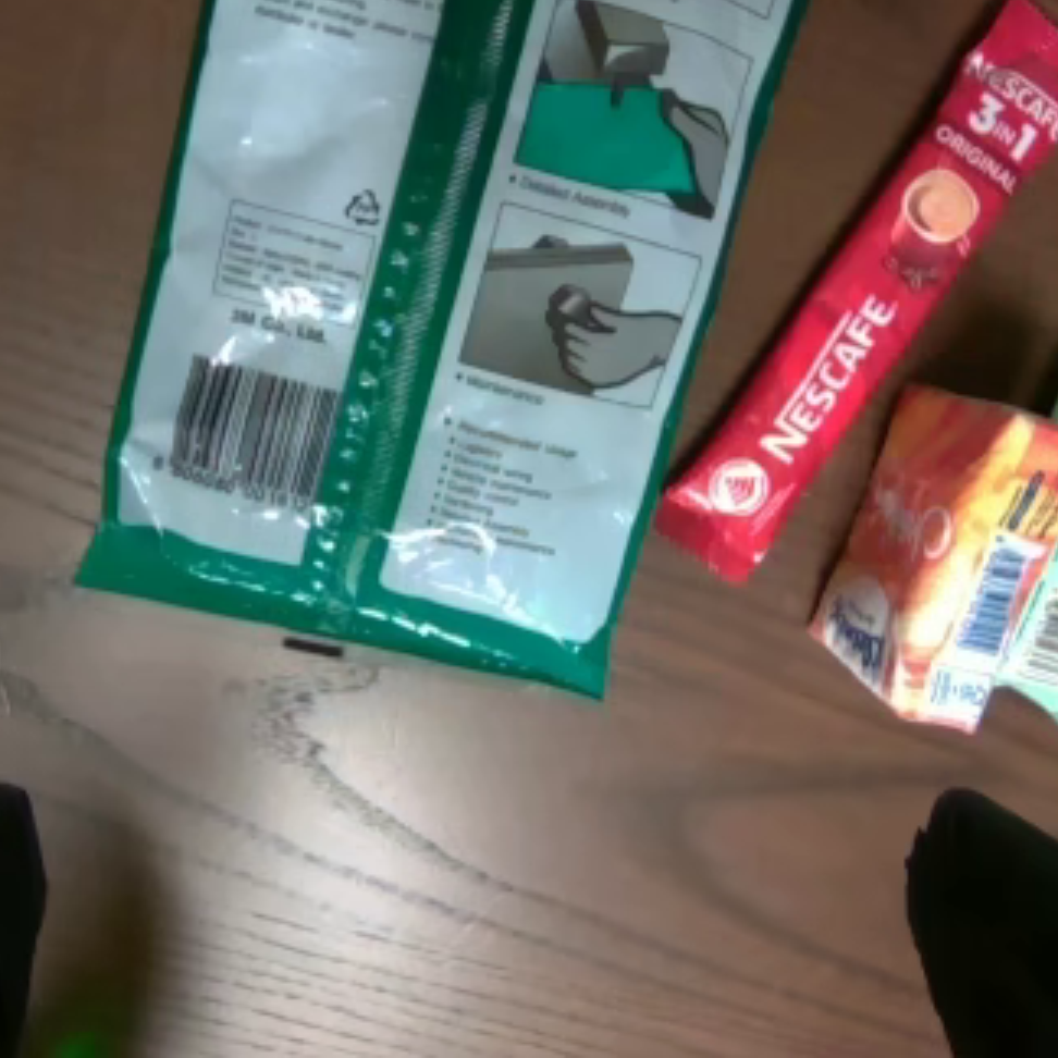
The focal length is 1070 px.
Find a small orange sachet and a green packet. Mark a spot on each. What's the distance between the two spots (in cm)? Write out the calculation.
Small orange sachet: pixel (987, 468), depth ≈ 23.2 cm
Green packet: pixel (494, 57), depth ≈ 23.9 cm
Offset in the image plane ≈ 14.2 cm
Depth offset = 23.9 − 23.2 = 0.7 cm
Straight-line distance = √(offset in the image plane² + depth offset²) = √(14.2² + 0.7²) = 14.2 cm
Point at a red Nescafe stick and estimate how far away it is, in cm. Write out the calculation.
Position in the image: (1030, 80)
Opposite edges: (837, 260), (921, 321)
Size in pixels = √((921 − 837)² + (321 − 260)²) = 104 px
Physical size ≈ 2.7 cm
Distance from the camera = focal length × physical size / size in pixels = 1070 × 2.7 / 104 = 27.8 cm
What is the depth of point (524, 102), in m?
0.240
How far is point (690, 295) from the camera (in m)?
0.254
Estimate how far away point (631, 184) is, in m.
0.244
